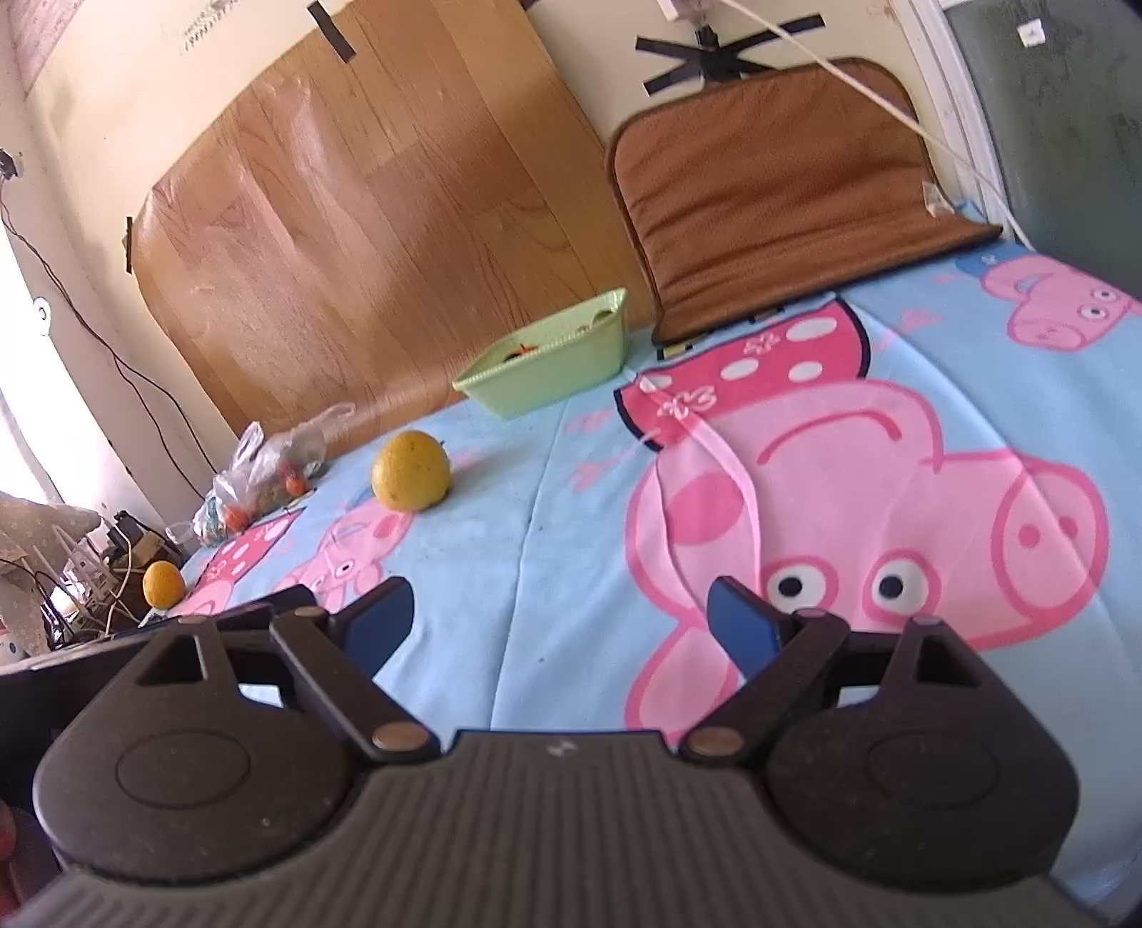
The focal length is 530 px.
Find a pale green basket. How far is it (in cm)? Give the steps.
Pixel: (550, 363)
Edges: (467, 395), (626, 328)
Size in the image = √((626 − 467)² + (395 − 328)²) = 173 px
Real size ≈ 15.6 cm
Depth = focal length × real size ÷ size in the image = 530 × 15.6 ÷ 173 = 47.8 cm
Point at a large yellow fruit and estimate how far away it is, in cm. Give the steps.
Pixel: (411, 470)
Edges: (372, 491), (447, 454)
Size in the image = √((447 − 372)² + (491 − 454)²) = 84 px
Real size ≈ 6.5 cm
Depth = focal length × real size ÷ size in the image = 530 × 6.5 ÷ 84 = 41.0 cm
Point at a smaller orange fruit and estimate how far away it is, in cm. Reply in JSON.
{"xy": [163, 584], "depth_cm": 53.0}
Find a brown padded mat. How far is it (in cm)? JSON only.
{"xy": [779, 192], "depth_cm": 49.1}
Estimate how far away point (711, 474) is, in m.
0.27
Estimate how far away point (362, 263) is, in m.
0.62
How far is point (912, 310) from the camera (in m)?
0.30
